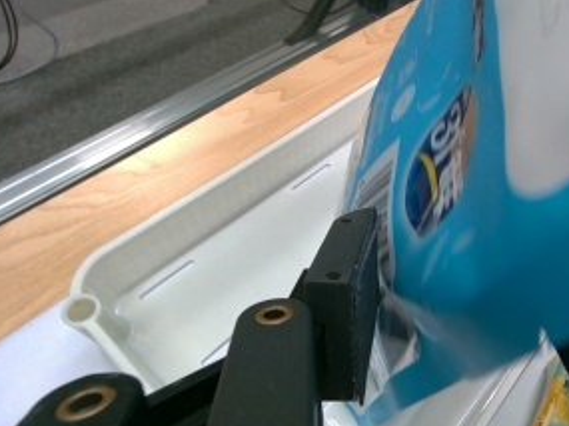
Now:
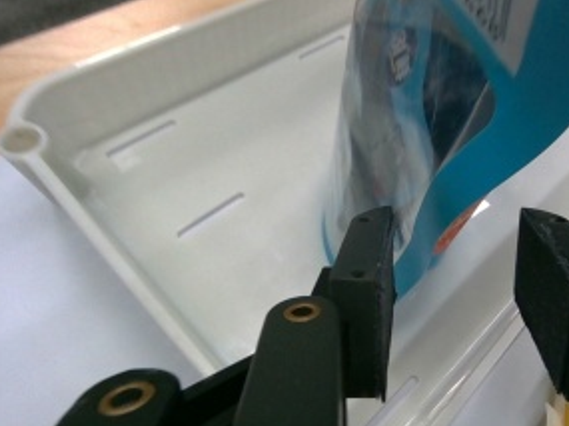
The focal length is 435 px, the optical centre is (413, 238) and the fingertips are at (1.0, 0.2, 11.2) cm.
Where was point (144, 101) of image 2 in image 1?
[169, 247]
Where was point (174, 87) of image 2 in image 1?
[192, 230]
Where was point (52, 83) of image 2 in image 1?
[103, 255]
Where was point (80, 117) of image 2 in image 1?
[120, 272]
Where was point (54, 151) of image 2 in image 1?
[104, 310]
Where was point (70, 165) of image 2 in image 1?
[114, 313]
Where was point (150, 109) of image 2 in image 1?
[174, 252]
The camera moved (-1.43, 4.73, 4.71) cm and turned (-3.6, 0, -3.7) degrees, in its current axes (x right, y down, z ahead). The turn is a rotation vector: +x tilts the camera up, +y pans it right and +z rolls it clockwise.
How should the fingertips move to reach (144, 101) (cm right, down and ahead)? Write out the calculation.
Match in image 1: (169, 247)
Lens distortion: small
Corrected for the turn = (169, 247) rotated by (3.6, 0, 3.7) degrees = (169, 204)
Parallax in y = 204 - 101 = 103 px
Pixels from centre = 204 - 238 = -34 px
Depth = (focal length * move down - pixels from centre * move ahead) / parallax = (435 * 4.73 - (-34) * 4.71) / 103 = (2057.55 - (-160.14)) / 103 = 2217.69 / 103 = 21.5 cm
Right of the camera ≈ -13.4 cm
Down from the camera ≈ -6.9 cm
Offset = (right, down, depth) - fingertips = (-13.4, -6.9, 21.5) - (1.0, 0.2, 11.2) = (-14.4, -7.1, 10.3) cm
Between the fingers? no
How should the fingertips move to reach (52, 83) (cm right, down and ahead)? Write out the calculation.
Match in image 1: (103, 255)
Lens distortion: small
Corrected for the turn = (103, 255) rotated by (3.6, 0, 3.7) degrees = (103, 208)
Parallax in y = 208 - 83 = 125 px
Pixels from centre = 208 - 238 = -30 px
Depth = (focal length * move down - pixels from centre * move ahead) / parallax = (435 * 4.73 - (-30) * 4.71) / 125 = (2057.55 - (-141.3)) / 125 = 2198.85 / 125 = 17.6 cm
Right of the camera = (x - centre x) * depth / focal length = (52 - 413) * 17.6 / 435 = -14.6 cm
Down from the camera = (y - centre y) * depth / focal length = (83 - 238) * 17.6 / 435 = -6.3 cm
Offset = (right, down, depth) - fingertips = (-14.6, -6.3, 17.6) - (1.0, 0.2, 11.2) = (-15.6, -6.5, 6.4) cm
Between the fingers? no
